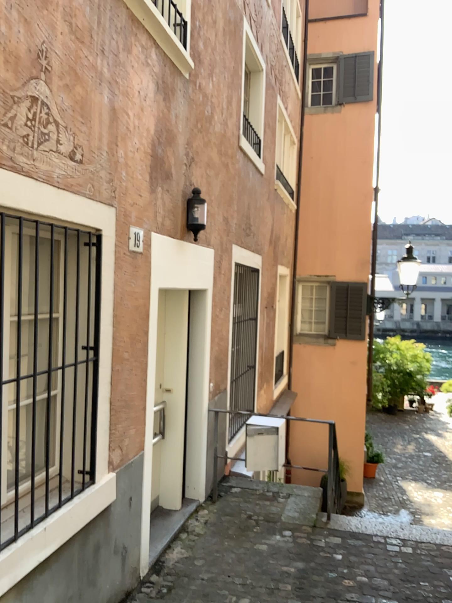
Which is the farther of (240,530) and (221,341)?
(221,341)

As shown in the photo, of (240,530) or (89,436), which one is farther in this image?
(240,530)

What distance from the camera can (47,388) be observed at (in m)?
2.84

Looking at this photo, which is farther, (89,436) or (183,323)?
(183,323)

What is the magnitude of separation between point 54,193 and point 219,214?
262 centimetres

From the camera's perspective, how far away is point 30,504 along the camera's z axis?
95.4 inches

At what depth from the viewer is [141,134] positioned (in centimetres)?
326

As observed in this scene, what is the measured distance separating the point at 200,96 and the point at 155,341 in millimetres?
2113

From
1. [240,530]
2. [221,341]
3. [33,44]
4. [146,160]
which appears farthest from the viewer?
[221,341]

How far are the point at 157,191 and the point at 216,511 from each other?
9.62 ft

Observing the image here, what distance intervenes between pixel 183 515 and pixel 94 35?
12.4 ft

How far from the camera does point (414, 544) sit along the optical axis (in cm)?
414

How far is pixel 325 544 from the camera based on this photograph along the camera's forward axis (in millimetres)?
4109

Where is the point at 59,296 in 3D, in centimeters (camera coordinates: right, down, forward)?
(-94, -2, 283)

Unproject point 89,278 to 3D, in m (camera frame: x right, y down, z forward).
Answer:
(-0.77, -0.12, 2.85)

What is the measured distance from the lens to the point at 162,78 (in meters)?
3.58

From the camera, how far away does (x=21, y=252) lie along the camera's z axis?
7.35 ft

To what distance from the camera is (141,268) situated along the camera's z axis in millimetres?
3311

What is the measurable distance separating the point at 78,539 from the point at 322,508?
2754 millimetres

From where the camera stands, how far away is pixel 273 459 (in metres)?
4.48

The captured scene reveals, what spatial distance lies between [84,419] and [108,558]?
0.93 metres

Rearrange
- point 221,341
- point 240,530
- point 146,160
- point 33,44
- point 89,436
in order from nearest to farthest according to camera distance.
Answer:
1. point 33,44
2. point 89,436
3. point 146,160
4. point 240,530
5. point 221,341

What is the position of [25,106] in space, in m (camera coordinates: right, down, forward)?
(-0.86, -0.82, 2.16)
